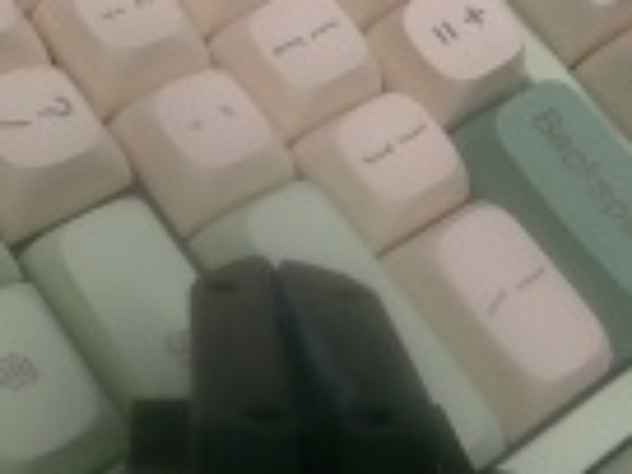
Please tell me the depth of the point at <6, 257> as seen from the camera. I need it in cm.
10.9
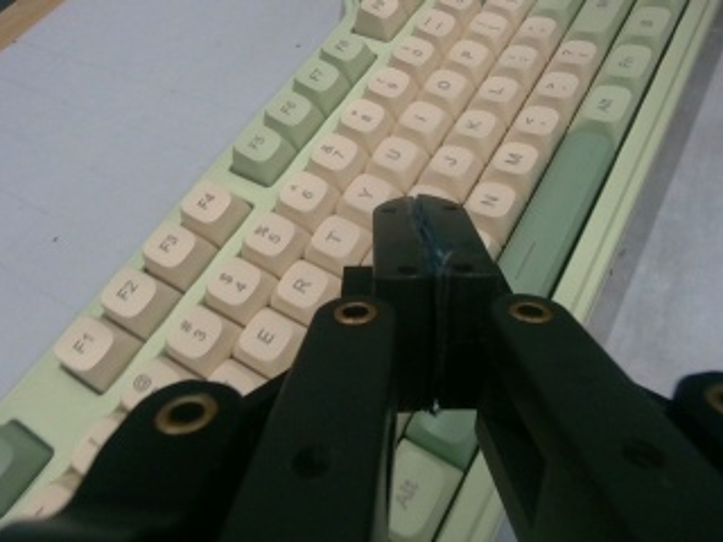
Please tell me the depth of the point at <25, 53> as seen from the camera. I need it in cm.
32.5
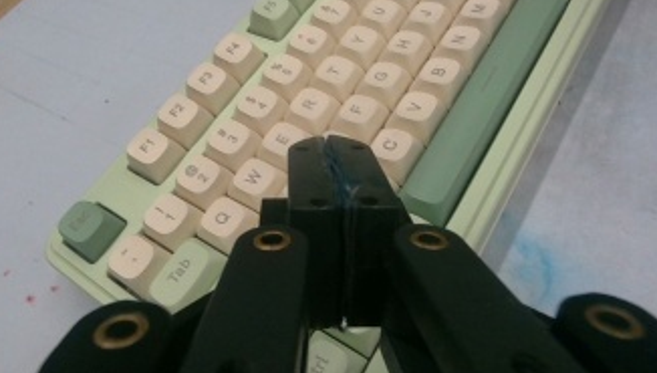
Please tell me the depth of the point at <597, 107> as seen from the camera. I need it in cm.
18.3
